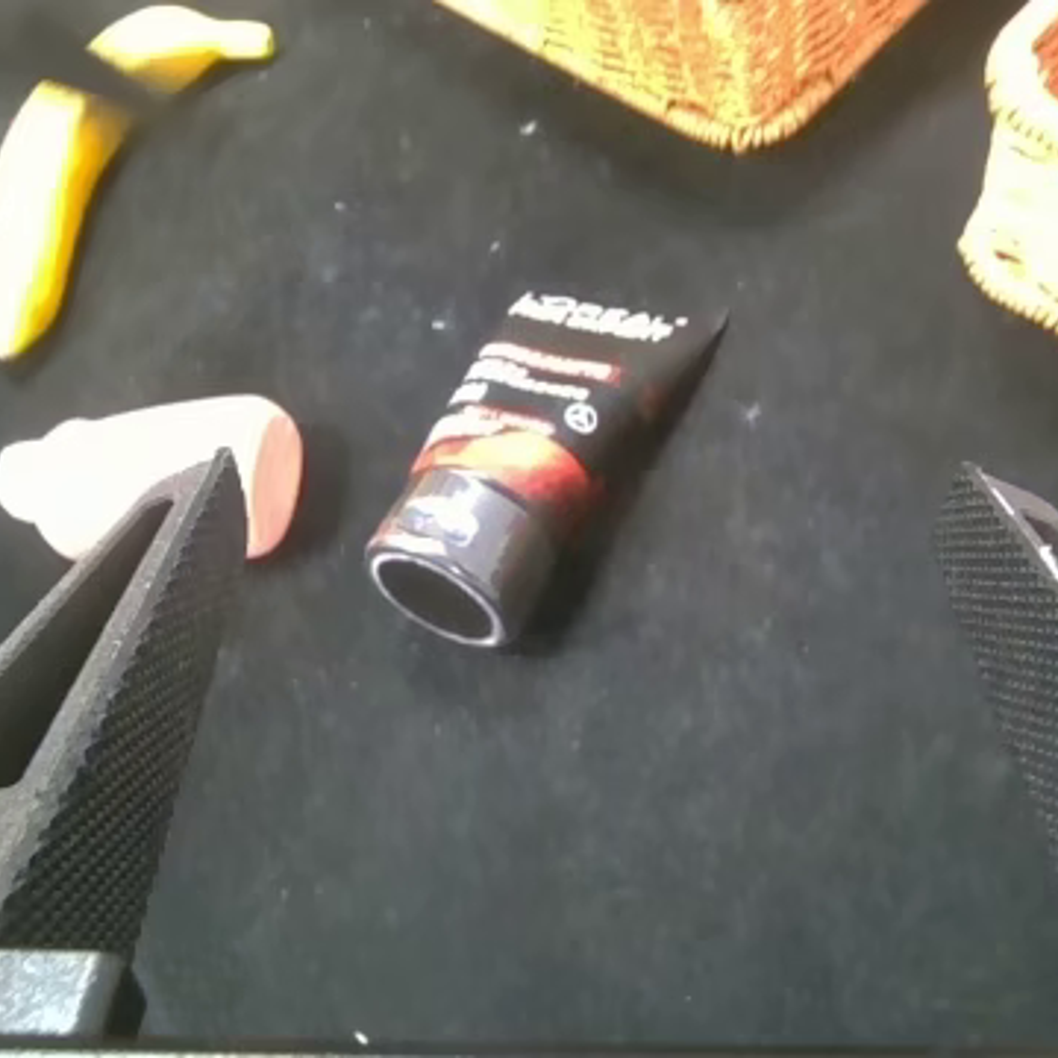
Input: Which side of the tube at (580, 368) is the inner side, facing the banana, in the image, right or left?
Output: left
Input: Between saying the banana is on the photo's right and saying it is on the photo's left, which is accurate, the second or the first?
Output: the second
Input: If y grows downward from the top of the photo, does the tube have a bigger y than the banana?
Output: yes
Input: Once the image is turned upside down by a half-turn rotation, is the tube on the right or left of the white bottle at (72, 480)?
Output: left
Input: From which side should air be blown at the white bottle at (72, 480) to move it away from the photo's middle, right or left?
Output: right
